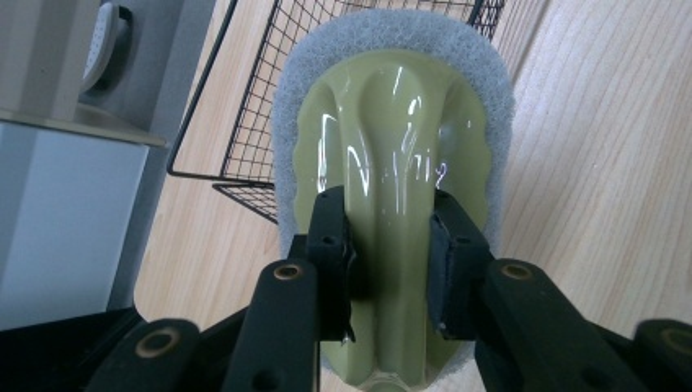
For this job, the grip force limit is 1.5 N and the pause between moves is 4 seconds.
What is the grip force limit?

The grip force limit is 1.5 N.

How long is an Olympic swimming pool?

An Olympic swimming pool is 50 metres long.

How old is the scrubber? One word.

Unknown

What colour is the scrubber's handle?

Olive green

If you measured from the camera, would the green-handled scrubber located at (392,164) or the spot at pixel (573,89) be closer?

the green-handled scrubber located at (392,164)

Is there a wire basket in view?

Yes, a wire basket.

